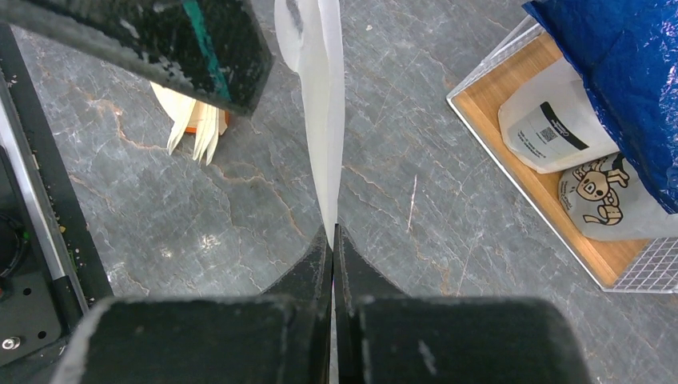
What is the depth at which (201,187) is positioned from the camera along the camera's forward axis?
1.172 ft

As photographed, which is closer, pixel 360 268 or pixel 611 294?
pixel 360 268

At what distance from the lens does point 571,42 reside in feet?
0.809

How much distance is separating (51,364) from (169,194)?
6.90 inches

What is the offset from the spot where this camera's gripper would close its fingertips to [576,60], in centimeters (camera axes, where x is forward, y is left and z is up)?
(9.7, -17.5, 11.3)

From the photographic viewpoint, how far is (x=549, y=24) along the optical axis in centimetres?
25.9

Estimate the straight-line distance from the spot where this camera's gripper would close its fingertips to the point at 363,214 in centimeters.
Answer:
23.5

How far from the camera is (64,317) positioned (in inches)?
12.10

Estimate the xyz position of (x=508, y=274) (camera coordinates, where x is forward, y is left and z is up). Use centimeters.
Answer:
(39.7, -19.7, -9.4)

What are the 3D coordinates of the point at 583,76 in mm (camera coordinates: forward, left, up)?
(244, -176, 83)

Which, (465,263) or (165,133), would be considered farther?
(465,263)

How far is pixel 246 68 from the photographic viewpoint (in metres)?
0.063

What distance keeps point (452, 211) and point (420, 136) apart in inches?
3.85

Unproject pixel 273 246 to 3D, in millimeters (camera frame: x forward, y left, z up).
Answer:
(357, 66, -55)

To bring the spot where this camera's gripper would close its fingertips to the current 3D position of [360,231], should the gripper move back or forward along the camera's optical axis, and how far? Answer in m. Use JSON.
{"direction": "forward", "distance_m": 0.228}

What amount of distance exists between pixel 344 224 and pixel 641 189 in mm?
290

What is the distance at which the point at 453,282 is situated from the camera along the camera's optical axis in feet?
1.256

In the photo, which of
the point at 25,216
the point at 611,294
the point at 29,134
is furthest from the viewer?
the point at 611,294

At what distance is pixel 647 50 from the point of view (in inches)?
8.10

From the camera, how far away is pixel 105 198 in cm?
33.8

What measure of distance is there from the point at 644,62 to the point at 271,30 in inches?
14.07

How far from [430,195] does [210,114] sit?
252mm

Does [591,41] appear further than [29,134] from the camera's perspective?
No

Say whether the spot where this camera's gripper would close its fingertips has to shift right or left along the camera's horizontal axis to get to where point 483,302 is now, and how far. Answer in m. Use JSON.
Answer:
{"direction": "right", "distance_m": 0.016}

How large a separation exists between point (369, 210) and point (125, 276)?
0.253 metres

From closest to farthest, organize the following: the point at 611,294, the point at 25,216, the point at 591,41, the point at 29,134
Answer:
the point at 591,41 < the point at 25,216 < the point at 29,134 < the point at 611,294

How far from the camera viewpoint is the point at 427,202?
15.72 inches
